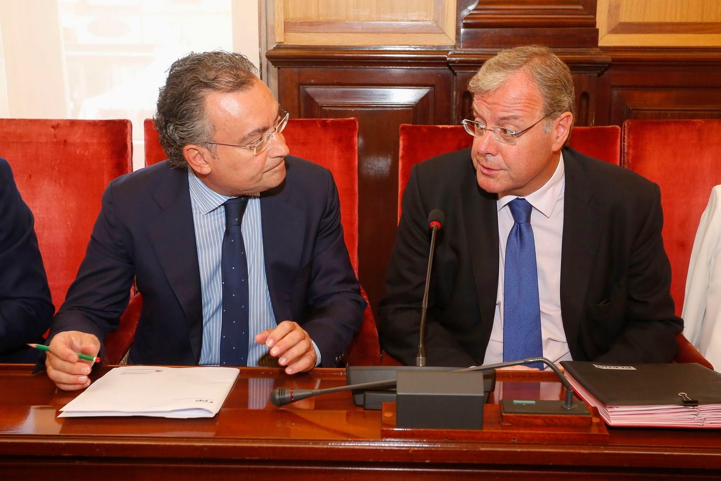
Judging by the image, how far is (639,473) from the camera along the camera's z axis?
953 mm

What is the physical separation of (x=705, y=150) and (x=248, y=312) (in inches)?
62.1

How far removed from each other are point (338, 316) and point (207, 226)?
0.41 m

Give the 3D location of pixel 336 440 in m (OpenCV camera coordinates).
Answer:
(-0.04, 0.30, 0.96)

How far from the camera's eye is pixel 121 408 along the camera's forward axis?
105cm

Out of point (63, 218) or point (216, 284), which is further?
point (63, 218)

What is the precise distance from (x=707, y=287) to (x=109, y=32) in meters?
2.48

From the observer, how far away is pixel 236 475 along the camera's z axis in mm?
969

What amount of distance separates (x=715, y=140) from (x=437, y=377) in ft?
5.29

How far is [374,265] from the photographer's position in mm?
2580

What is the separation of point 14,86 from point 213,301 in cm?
179

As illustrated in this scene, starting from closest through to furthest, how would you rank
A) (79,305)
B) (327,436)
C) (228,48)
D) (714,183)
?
(327,436) < (79,305) < (714,183) < (228,48)

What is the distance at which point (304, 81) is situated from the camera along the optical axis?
2449 millimetres

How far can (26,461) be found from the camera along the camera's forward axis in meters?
0.97

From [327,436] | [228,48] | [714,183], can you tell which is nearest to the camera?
[327,436]

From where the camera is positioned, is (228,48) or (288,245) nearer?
(288,245)

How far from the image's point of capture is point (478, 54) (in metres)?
2.35

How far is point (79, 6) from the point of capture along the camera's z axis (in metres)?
2.70

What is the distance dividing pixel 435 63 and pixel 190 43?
1.07 metres

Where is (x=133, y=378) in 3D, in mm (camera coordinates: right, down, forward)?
(-425, 258, 1197)

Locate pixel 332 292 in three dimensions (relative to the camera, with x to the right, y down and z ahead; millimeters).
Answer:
(-75, 138, 1714)

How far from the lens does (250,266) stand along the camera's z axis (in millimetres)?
1670
